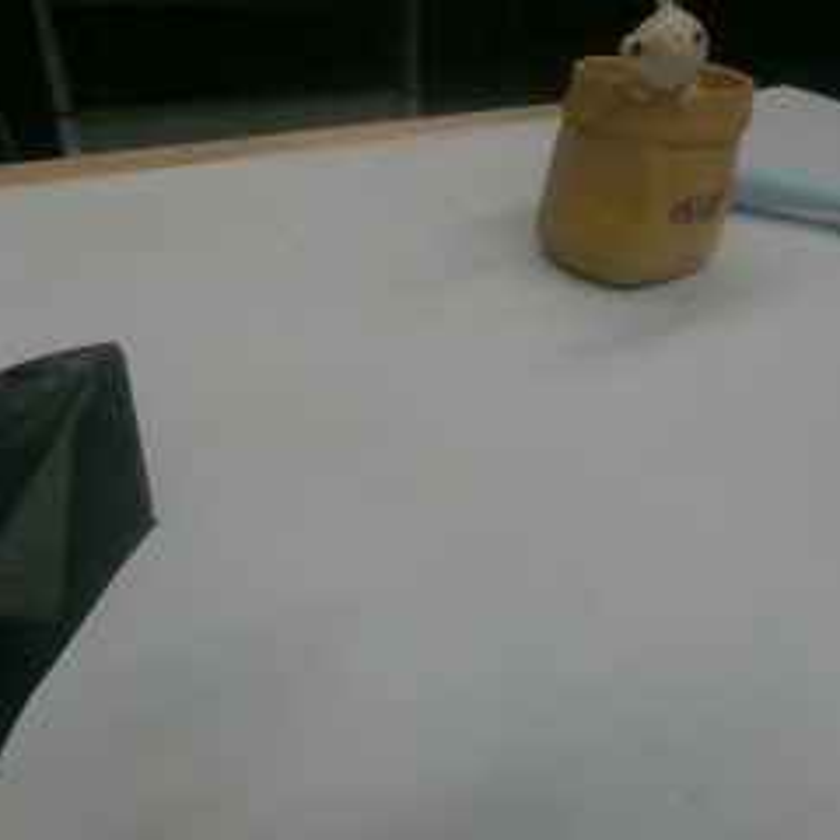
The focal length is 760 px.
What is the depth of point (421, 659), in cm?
16.1
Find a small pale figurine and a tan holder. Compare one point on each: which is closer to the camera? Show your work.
Small pale figurine: pixel (663, 50), depth ≈ 25.9 cm
Tan holder: pixel (631, 204), depth ≈ 29.4 cm
Comparison: 25.9 < 29.4
Closer: small pale figurine
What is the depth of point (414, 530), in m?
0.193
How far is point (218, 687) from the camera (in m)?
0.152
